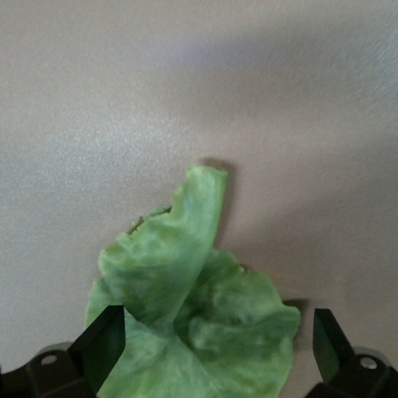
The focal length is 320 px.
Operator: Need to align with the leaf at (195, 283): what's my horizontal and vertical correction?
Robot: left 10 mm, up 27 mm
